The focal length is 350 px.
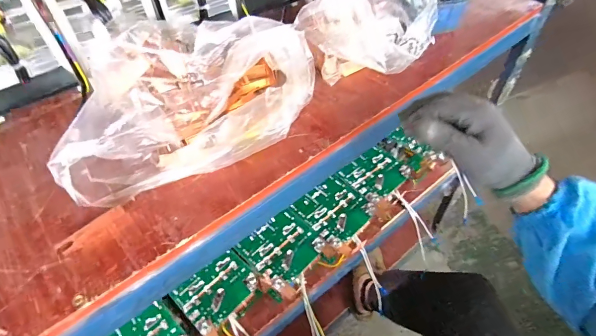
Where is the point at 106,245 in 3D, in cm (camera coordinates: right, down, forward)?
(-19.9, 8.0, 36.6)

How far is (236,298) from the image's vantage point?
23.21 inches

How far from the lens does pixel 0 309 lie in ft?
1.083

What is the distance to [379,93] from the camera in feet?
1.637

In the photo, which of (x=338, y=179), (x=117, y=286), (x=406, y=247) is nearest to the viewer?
(x=117, y=286)

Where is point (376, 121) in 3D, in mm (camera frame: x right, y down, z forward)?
(103, -61, 461)

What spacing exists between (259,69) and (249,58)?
0.074m

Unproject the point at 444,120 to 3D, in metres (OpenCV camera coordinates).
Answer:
(0.148, -0.048, 0.355)

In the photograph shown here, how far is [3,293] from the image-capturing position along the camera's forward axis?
0.340 metres

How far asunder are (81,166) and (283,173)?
235 mm

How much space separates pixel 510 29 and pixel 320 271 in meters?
0.570

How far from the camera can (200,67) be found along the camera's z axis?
1.240 feet

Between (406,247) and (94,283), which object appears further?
(406,247)

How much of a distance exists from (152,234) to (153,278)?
0.044m

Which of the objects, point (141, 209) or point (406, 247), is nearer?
point (141, 209)

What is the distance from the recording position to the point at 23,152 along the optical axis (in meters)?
0.457

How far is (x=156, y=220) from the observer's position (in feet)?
1.249

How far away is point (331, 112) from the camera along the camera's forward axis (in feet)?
1.560

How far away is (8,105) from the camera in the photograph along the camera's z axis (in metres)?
0.502

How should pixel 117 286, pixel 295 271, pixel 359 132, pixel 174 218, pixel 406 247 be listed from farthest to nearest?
pixel 406 247
pixel 295 271
pixel 359 132
pixel 174 218
pixel 117 286

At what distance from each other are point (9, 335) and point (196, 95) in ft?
0.968

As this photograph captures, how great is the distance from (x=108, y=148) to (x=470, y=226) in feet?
4.151

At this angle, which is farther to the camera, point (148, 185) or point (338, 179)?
point (338, 179)
